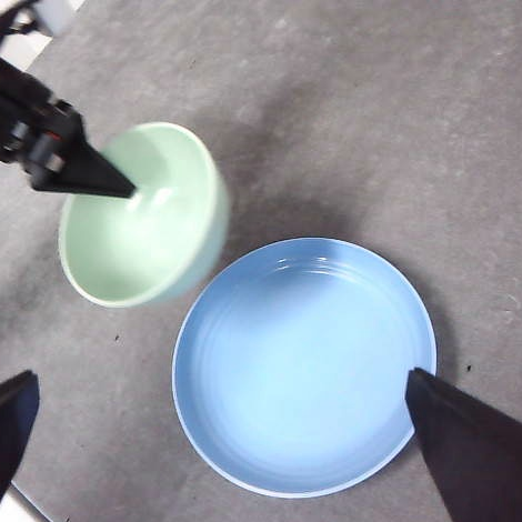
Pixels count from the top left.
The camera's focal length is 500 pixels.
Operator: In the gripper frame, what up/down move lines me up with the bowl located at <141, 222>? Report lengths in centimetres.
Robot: The up/down move of the end effector in its own frame that lines it up with the bowl located at <141, 222> is 4.8 cm down.
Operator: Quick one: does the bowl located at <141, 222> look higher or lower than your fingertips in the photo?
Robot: The bowl located at <141, 222> is higher in the photo.
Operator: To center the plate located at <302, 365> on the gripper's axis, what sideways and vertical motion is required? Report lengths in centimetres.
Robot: The gripper should go 6.1 cm right and 13.9 cm down.
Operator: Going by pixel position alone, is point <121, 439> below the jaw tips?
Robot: Yes.
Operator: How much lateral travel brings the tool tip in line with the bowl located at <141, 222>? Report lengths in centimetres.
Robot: Approximately 6.9 cm left.
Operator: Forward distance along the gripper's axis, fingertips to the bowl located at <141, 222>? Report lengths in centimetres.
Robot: The bowl located at <141, 222>: 30.5 cm.
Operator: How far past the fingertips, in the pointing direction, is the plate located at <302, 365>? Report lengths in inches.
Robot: 8.9 in forward.
